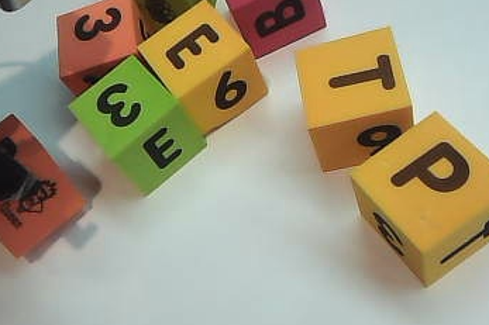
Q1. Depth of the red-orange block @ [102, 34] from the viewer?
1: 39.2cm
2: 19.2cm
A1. 1: 39.2cm

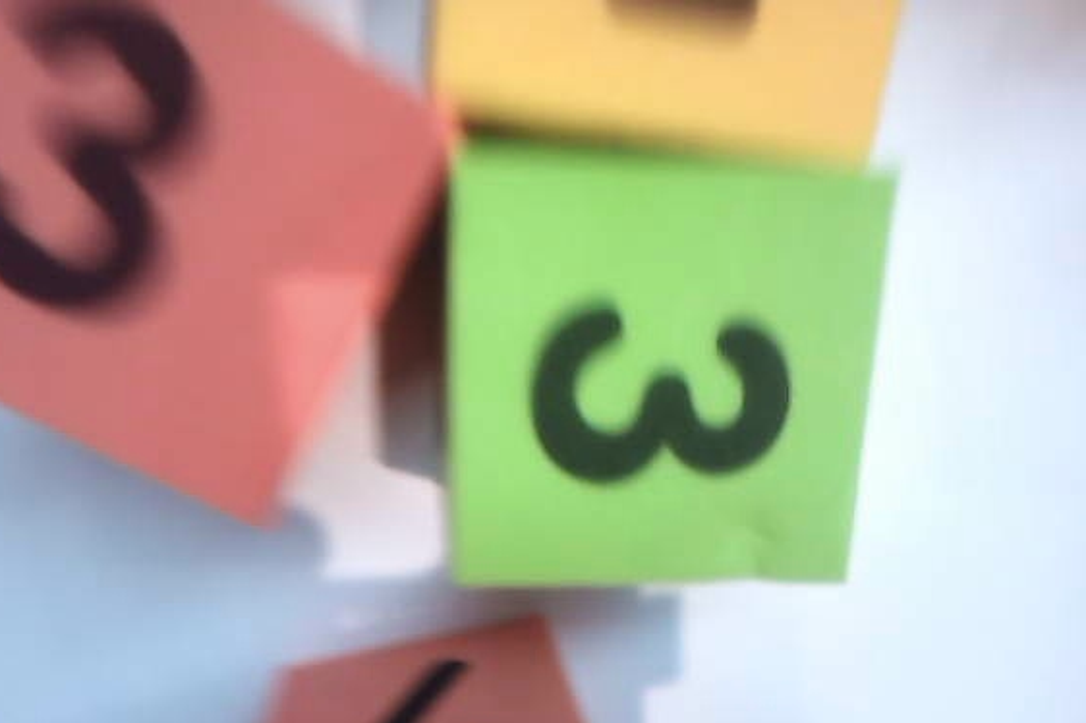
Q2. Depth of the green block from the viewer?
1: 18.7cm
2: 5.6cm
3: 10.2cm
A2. 3: 10.2cm

